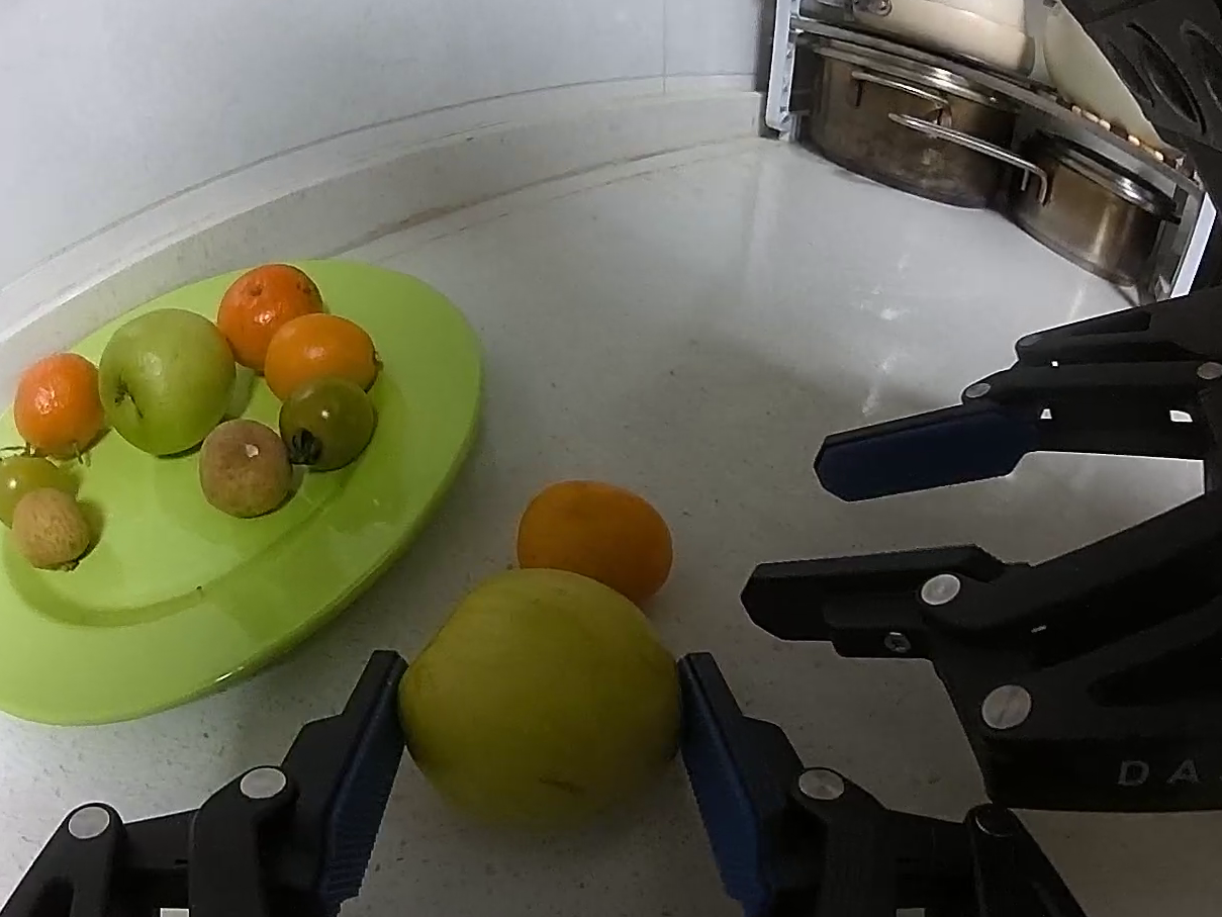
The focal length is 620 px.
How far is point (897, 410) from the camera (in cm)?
20.7
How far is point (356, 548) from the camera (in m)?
0.147
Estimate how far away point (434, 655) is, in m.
0.100
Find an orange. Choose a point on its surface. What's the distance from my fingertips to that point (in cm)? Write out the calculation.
Where the fingertips would meet: at (539, 669), depth ≈ 13.1 cm
Orange: at (595, 530), depth ≈ 13.8 cm
Ahead = object depth - fingertip depth = 13.8 - 13.1 = 0.7 cm
Right of the fingertips ≈ 1.3 cm
Down from the fingertips ≈ -3.0 cm
Distance = √(ahead² + right² + down²) = √(0.7² + 1.3² + (-3.0)²) = 3.3 cm
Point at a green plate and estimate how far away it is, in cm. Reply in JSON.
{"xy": [185, 594], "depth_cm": 15.2}
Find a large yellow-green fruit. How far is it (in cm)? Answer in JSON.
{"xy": [539, 708], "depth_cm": 9.0}
